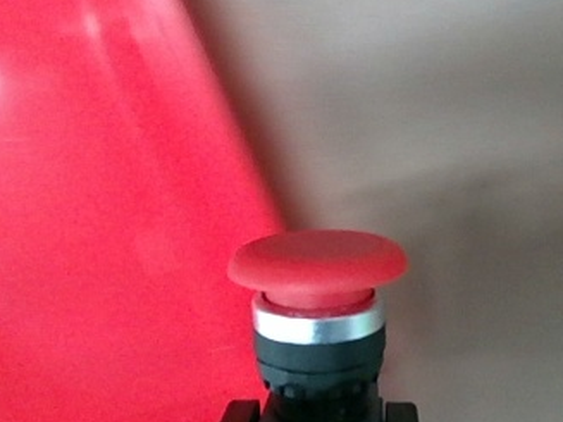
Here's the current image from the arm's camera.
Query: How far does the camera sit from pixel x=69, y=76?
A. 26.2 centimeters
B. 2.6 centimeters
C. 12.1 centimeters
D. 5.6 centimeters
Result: A
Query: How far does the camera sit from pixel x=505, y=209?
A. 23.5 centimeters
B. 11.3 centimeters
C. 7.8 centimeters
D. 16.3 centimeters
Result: A
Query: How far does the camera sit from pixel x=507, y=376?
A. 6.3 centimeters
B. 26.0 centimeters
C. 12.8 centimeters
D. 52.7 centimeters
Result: B
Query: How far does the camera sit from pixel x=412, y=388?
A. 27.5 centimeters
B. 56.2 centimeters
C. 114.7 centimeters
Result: A
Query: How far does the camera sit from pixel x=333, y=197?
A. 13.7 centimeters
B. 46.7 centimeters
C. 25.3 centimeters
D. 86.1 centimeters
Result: C
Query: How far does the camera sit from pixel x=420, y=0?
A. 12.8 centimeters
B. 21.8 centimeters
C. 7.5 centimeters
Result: B
